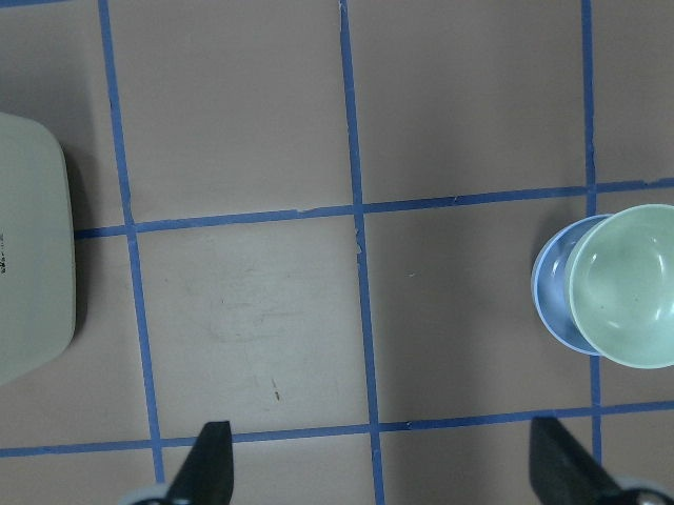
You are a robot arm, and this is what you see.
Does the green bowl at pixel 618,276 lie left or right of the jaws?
The answer is right.
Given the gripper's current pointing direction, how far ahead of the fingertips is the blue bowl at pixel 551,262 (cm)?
Looks like 31.5 cm.
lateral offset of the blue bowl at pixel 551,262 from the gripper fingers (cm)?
Close to 18.8 cm to the right.
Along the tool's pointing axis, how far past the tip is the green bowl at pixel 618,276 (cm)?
The green bowl at pixel 618,276: 35.0 cm.
